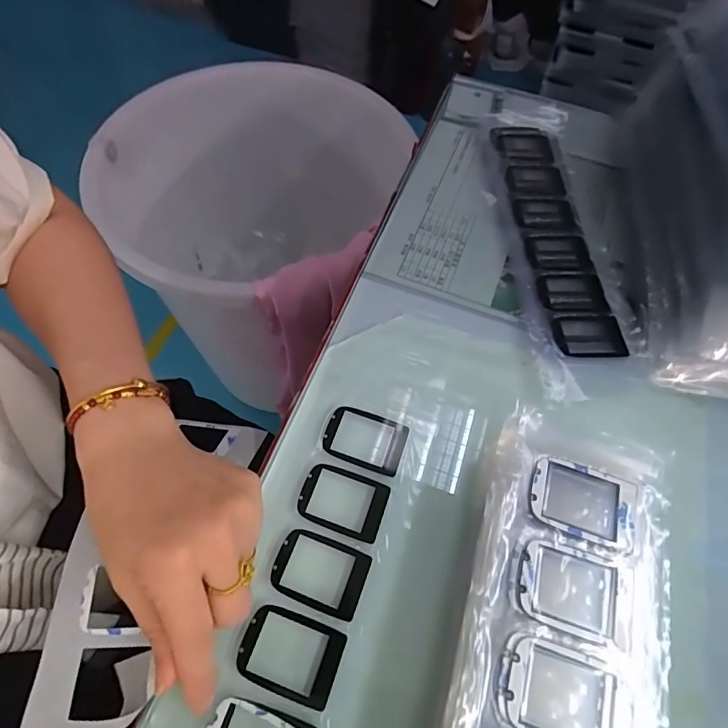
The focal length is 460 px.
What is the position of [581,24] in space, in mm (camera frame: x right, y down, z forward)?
(919, -1433, 1935)

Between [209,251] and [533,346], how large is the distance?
849 mm

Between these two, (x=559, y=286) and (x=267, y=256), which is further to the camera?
(x=267, y=256)

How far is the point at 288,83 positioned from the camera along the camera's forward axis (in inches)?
32.69

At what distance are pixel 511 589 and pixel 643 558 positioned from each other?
69mm

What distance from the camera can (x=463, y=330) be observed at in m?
0.347

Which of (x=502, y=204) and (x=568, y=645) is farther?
(x=502, y=204)

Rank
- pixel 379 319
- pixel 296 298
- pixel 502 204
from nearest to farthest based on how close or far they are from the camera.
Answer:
pixel 379 319 → pixel 502 204 → pixel 296 298

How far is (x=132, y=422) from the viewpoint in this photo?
9.81 inches

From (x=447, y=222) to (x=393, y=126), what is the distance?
0.518 meters

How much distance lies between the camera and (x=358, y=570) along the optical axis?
10.25 inches

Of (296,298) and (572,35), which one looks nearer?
(296,298)

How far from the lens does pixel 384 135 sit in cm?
84.3

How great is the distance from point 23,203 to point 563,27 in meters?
2.403

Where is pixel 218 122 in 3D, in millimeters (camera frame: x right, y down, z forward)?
(-274, -456, 865)

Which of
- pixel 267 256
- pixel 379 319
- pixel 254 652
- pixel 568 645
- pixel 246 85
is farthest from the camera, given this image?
pixel 267 256

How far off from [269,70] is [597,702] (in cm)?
94.7

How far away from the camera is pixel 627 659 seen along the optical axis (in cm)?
19.8

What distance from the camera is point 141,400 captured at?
0.258 metres

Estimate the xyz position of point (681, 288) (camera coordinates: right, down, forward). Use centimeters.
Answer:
(22.8, -5.4, 32.9)

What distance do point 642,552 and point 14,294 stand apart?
0.408 m

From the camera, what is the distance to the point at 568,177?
1.410 ft

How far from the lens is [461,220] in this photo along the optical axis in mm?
401
